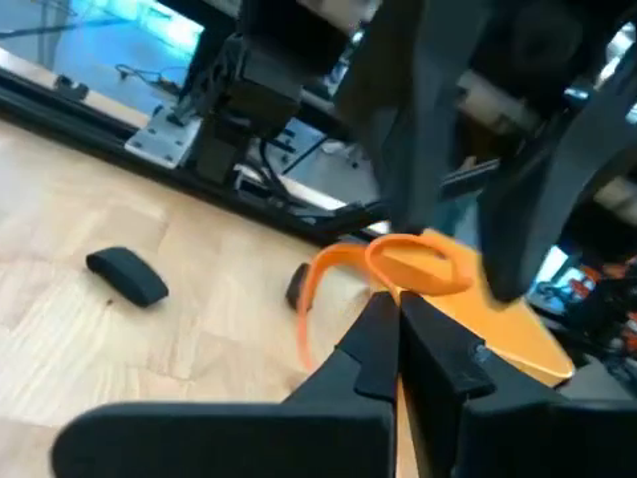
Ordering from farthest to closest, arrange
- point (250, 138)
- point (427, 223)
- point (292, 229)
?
1. point (292, 229)
2. point (250, 138)
3. point (427, 223)

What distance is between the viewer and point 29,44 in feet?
9.461

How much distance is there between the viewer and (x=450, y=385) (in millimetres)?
61

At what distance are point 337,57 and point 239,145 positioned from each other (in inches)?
11.48

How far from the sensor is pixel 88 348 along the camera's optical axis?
0.812ft

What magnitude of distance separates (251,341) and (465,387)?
267 millimetres

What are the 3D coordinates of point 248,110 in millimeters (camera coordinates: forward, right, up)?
(425, -67, 124)

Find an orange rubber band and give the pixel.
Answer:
(418, 260)

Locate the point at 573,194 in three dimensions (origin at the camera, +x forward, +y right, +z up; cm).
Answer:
(12.1, 7.6, 1.3)

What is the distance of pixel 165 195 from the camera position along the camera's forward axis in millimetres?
429

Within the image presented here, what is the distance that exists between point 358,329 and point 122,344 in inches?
8.68

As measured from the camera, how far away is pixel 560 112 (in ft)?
0.485

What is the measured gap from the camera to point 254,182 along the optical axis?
0.497m

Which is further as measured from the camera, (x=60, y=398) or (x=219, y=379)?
(x=219, y=379)

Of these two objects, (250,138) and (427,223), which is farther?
(250,138)

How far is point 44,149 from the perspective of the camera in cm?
39.9

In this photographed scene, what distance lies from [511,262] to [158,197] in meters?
0.373

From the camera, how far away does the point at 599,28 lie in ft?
0.459
